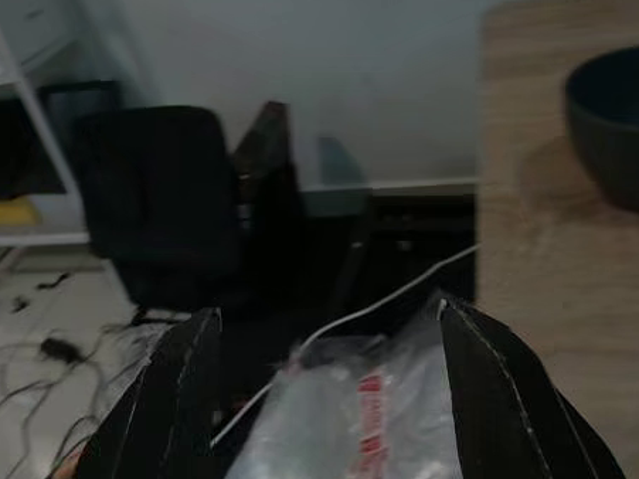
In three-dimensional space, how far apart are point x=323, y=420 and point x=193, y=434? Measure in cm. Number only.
73.3

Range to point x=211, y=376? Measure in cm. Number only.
10.0

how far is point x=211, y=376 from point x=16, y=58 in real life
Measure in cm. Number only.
123.5

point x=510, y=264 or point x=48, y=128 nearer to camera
point x=510, y=264

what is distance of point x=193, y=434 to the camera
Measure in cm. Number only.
8.3

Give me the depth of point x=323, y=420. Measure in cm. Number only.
78.3

